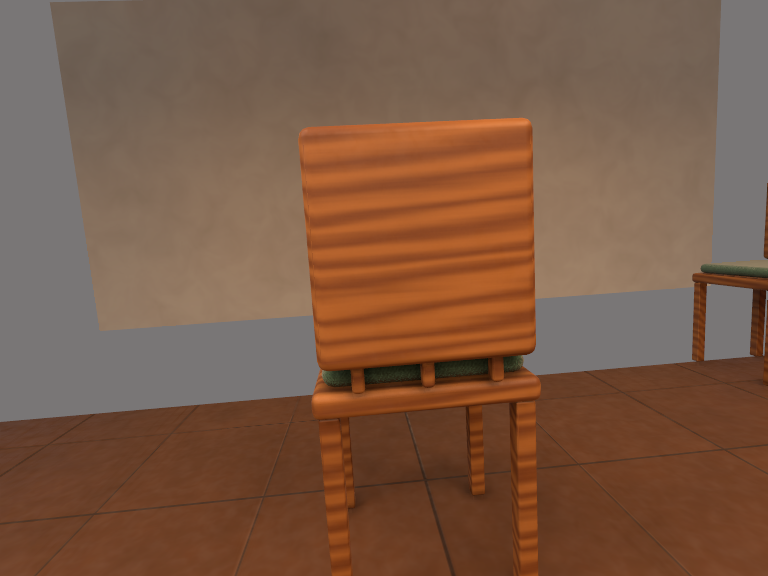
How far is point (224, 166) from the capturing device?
4.024 m

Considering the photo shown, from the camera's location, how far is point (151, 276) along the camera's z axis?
13.440 feet

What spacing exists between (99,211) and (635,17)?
5.919 m

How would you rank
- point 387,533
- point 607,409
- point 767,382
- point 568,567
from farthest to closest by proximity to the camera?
1. point 767,382
2. point 607,409
3. point 387,533
4. point 568,567

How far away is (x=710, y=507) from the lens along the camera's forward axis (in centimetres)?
104.3

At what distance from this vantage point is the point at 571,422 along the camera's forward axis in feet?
5.077

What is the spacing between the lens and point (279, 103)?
3.992m

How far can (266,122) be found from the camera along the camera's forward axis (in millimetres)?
4004

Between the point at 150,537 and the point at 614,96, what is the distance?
5.213 meters

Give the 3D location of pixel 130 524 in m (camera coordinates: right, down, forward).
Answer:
(-0.721, 0.673, 1.118)

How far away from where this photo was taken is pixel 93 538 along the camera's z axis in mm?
1071

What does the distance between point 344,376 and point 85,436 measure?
161.1 centimetres

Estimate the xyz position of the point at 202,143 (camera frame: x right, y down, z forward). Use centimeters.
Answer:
(-183.9, -146.4, 398.3)

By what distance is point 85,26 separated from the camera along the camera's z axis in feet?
12.419

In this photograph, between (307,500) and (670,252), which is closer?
(307,500)

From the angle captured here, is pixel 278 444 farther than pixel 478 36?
No

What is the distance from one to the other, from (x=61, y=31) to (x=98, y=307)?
105.82 inches

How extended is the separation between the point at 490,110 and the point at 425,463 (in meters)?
3.876

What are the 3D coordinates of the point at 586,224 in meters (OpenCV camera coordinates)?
(2.250, -0.706, 4.369)

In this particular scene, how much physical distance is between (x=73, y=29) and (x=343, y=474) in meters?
5.071

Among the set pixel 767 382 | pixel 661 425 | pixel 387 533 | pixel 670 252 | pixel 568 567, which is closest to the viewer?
pixel 568 567

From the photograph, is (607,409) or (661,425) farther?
(607,409)

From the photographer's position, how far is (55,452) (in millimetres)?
1567
